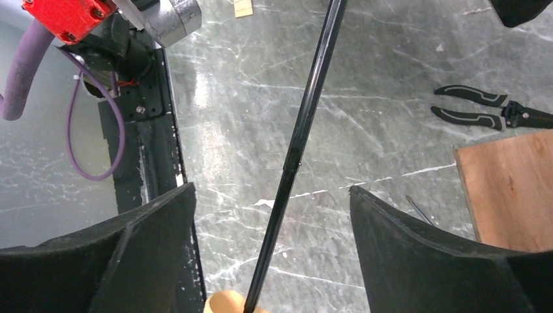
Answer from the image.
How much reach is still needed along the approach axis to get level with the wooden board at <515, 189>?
Close to 5.4 in.

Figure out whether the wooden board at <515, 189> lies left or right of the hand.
right

